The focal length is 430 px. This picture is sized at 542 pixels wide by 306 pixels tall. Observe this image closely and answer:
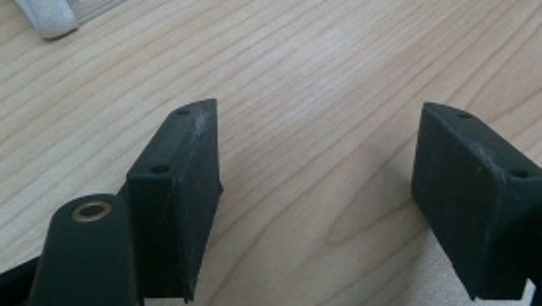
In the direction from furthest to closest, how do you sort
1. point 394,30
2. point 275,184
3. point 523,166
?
point 394,30 > point 275,184 > point 523,166

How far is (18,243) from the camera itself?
104 mm

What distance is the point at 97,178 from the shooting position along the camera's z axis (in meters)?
0.111

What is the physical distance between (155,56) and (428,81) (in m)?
0.081

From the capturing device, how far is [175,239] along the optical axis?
72 millimetres

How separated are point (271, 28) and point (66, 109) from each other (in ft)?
0.210

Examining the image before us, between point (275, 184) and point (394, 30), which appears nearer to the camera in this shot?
point (275, 184)

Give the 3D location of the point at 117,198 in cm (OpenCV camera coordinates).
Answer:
(-2.4, 0.7, 6.9)

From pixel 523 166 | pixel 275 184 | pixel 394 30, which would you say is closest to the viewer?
pixel 523 166

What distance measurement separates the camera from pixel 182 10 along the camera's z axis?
0.135m

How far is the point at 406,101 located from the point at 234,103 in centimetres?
4.8

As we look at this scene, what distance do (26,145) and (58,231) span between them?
0.209ft

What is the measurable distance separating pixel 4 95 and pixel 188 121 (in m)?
0.070

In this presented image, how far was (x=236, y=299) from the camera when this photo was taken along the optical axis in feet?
0.321

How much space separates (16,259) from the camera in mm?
102

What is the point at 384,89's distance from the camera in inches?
4.77

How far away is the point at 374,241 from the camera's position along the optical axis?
10.3 cm

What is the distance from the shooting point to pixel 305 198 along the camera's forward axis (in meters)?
0.108

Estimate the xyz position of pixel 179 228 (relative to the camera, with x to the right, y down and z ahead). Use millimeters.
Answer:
(-15, 12, 71)

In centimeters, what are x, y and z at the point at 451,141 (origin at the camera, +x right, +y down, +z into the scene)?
(3.3, -0.2, 7.7)

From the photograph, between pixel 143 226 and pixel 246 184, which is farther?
pixel 246 184

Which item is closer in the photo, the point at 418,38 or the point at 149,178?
the point at 149,178
